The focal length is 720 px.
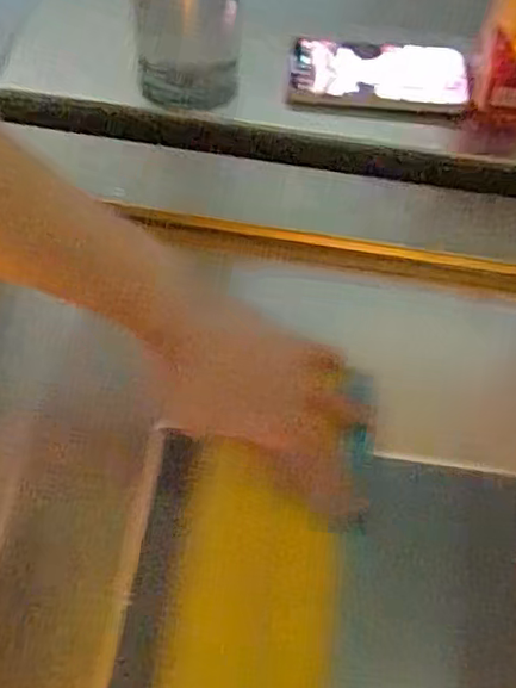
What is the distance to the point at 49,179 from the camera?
1.338 feet

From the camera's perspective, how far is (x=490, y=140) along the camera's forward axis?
2.105ft

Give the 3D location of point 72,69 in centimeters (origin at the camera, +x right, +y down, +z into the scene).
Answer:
(-16.4, -24.1, 63.8)

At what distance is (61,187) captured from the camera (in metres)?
0.410

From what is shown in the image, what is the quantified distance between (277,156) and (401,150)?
110mm

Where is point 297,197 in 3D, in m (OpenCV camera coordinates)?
(0.034, -0.129, 0.638)

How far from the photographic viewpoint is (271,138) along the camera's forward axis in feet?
2.093

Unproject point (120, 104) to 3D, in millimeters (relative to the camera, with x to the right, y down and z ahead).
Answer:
(-122, -211, 641)

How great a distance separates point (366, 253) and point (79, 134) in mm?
277

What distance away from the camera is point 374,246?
611mm

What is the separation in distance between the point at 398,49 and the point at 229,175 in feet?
0.653

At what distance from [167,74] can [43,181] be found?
28.9 centimetres

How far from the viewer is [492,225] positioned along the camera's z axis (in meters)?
0.619

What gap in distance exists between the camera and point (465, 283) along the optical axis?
614 millimetres

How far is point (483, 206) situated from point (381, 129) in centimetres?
11.4

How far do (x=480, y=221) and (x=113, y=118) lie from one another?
336mm

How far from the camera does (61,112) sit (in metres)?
0.649

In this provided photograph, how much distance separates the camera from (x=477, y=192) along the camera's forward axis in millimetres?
627
